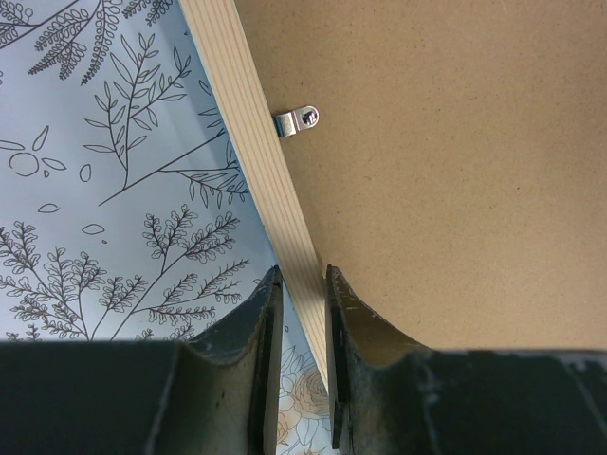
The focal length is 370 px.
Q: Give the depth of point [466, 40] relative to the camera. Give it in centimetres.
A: About 14 centimetres
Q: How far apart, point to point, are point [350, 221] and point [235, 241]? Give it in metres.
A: About 0.05 metres
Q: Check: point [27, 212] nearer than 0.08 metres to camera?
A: Nope
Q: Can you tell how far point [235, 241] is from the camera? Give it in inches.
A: About 6 inches
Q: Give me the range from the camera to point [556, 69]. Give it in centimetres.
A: About 15 centimetres
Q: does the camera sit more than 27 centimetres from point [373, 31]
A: Nope
